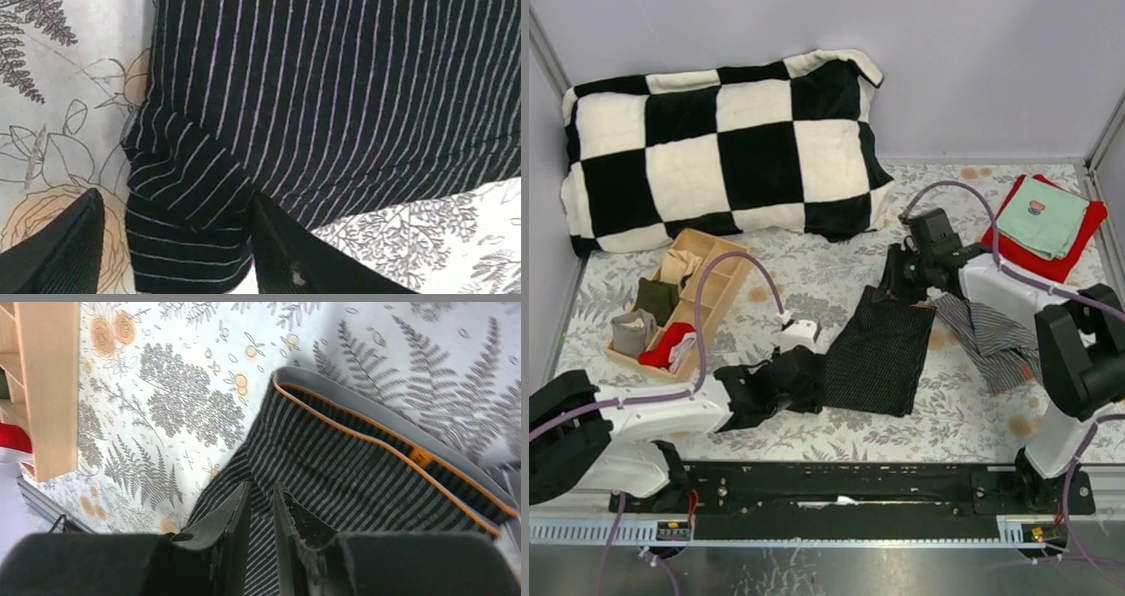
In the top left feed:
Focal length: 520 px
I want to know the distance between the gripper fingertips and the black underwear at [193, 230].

0.6 in

